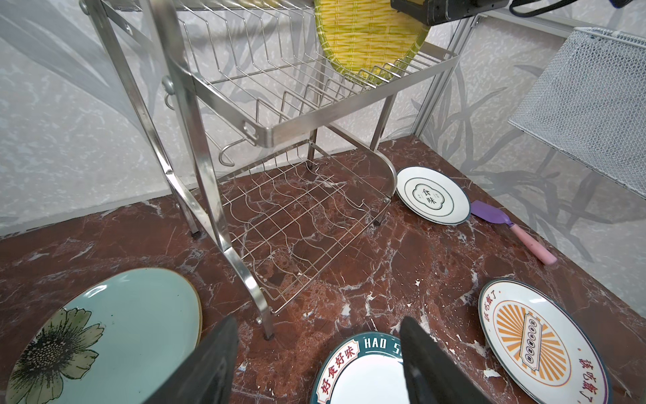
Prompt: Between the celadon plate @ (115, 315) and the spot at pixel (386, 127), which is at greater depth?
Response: The spot at pixel (386, 127).

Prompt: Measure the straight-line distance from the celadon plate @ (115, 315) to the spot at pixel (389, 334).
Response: 407 millimeters.

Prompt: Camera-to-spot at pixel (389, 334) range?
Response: 355 millimeters.

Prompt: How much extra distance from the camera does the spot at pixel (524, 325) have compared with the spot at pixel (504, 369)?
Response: 66 millimeters.

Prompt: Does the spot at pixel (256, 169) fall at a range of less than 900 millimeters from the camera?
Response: Yes.

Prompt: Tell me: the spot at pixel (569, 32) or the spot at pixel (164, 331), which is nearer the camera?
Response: The spot at pixel (164, 331).

